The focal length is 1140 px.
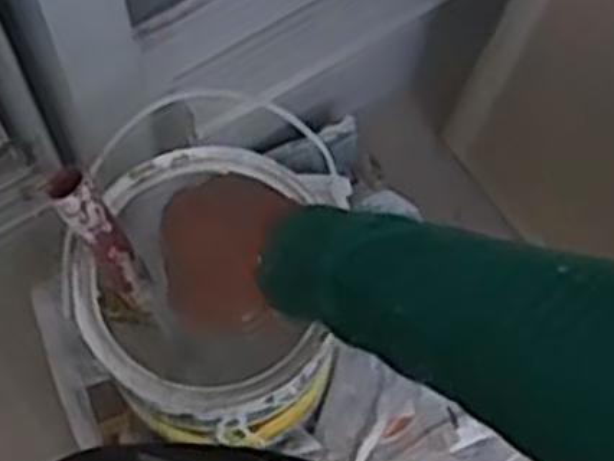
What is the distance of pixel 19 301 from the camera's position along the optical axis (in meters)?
0.90

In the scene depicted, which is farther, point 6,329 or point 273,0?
point 6,329

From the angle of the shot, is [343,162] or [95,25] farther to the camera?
[343,162]

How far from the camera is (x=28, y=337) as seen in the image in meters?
0.89

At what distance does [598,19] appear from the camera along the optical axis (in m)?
0.83

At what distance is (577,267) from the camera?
0.47 m

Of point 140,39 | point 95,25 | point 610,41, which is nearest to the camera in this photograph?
point 95,25

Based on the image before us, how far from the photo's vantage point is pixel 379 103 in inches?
36.81

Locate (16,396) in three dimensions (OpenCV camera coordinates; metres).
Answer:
(-0.227, 0.131, 0.881)

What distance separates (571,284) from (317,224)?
5.35 inches

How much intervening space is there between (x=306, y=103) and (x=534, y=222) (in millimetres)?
206

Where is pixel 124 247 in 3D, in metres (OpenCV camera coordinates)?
(-0.109, 0.010, 0.675)

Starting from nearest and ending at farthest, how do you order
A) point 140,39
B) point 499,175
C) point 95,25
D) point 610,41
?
point 95,25, point 140,39, point 610,41, point 499,175

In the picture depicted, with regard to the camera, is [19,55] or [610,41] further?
[610,41]

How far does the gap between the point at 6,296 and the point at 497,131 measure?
0.41m

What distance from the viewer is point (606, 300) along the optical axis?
1.466 feet

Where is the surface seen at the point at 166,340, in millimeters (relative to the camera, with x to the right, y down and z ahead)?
(-96, 75, 775)

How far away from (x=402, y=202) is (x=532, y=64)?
0.14 meters

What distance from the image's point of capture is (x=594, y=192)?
887 millimetres

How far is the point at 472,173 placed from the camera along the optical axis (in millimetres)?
930

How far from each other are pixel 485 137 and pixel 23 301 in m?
0.39

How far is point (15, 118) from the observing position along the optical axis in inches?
32.86

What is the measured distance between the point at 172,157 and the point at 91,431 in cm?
26.2
